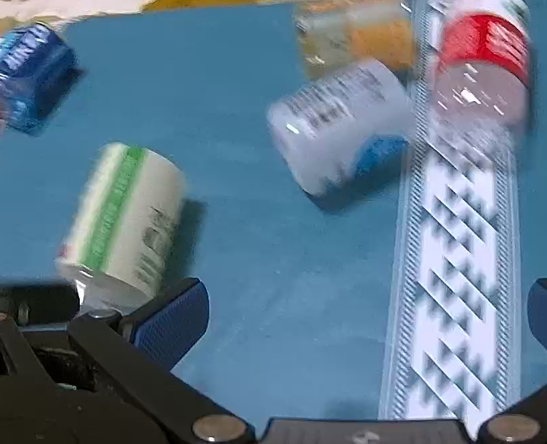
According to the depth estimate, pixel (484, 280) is 25.9 cm from the camera.
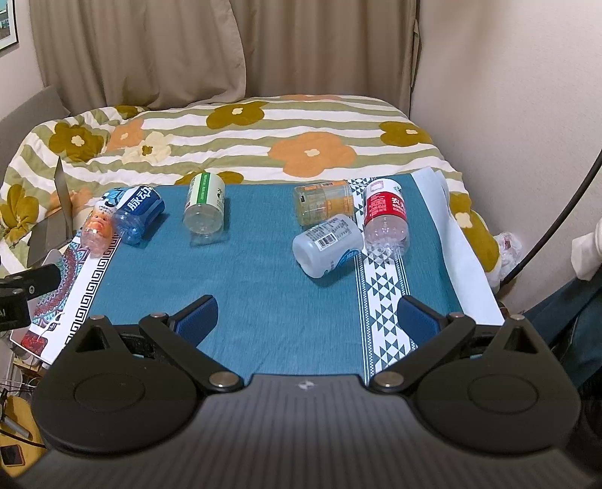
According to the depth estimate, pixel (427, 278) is 35.5 cm from the camera.
